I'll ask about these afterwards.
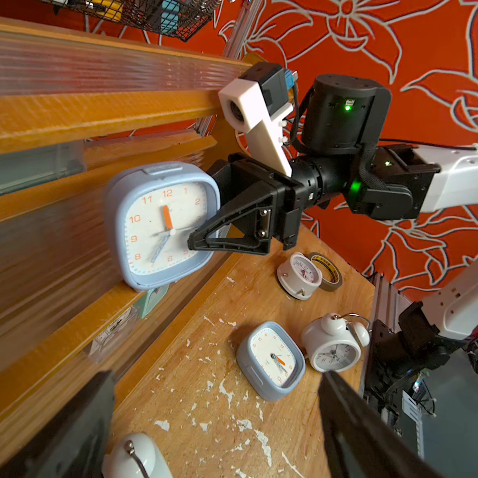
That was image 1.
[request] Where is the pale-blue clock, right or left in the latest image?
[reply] left
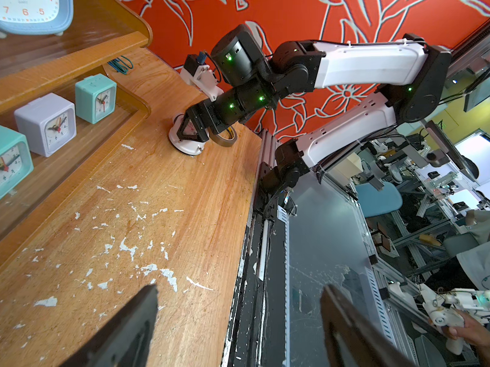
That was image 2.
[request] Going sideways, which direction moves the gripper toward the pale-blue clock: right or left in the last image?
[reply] left
